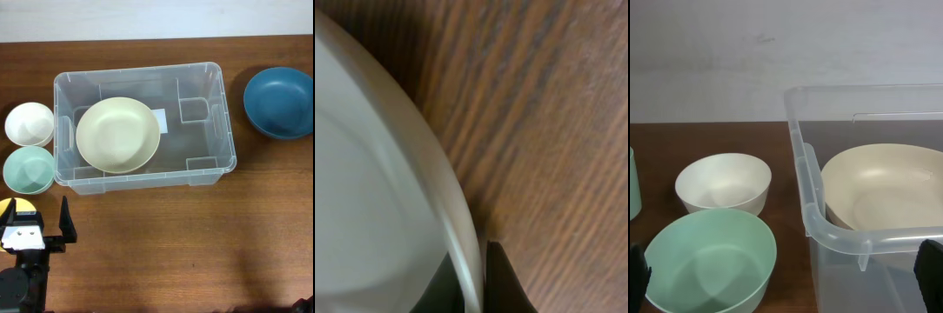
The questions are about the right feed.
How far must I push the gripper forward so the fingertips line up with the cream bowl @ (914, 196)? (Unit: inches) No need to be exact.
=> 10in
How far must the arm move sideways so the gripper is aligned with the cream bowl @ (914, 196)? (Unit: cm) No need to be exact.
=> right: 18cm
